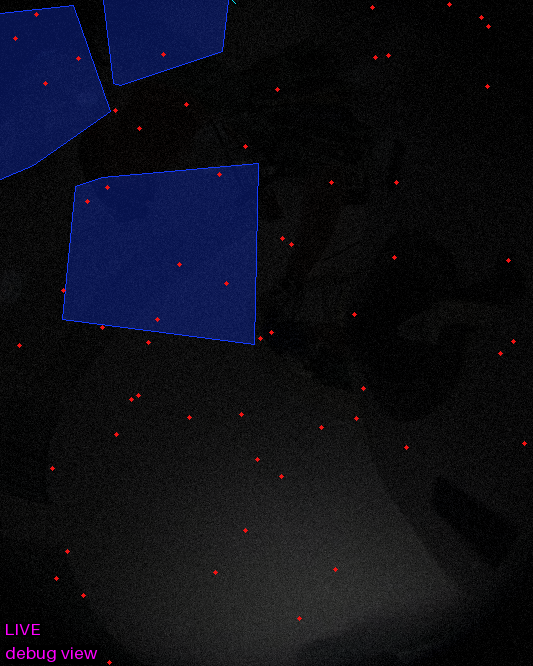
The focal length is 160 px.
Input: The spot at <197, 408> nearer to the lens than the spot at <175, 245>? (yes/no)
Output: yes
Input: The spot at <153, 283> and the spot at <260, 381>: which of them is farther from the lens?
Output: the spot at <153, 283>
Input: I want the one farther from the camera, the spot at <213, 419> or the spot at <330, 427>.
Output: the spot at <213, 419>
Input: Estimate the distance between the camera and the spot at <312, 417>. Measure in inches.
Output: 12.4in
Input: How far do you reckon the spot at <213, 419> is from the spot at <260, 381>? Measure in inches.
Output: 6.6in
